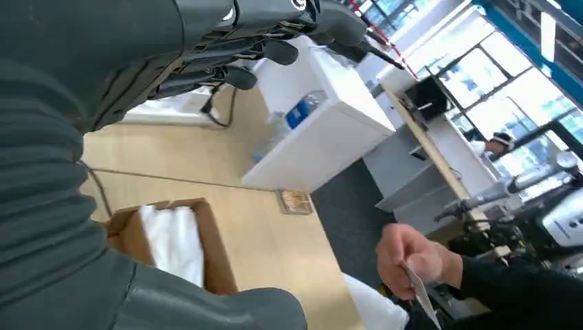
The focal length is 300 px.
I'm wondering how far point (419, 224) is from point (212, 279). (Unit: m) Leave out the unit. 2.65
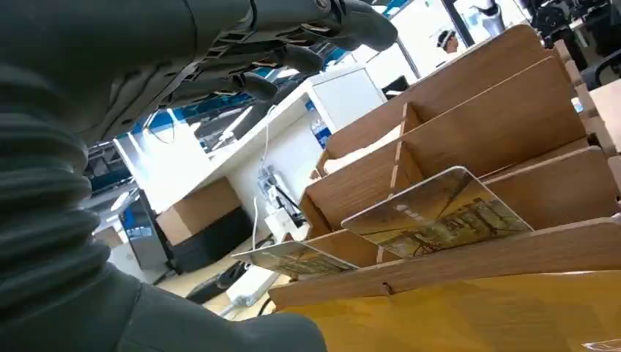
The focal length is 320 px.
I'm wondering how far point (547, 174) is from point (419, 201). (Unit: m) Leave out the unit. 0.06
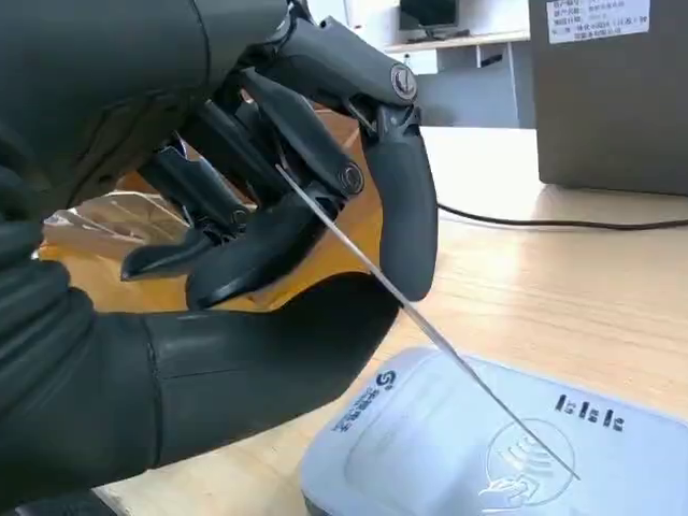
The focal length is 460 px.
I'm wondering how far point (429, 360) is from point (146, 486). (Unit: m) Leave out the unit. 0.13
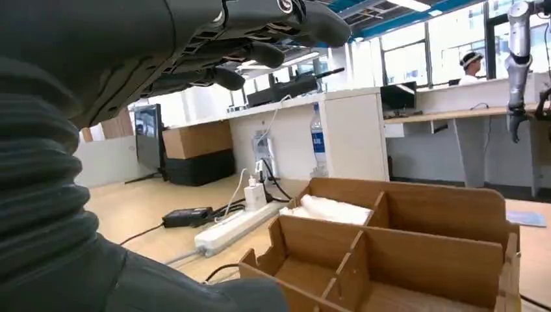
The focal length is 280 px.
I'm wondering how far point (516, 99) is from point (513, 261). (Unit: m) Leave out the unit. 1.90
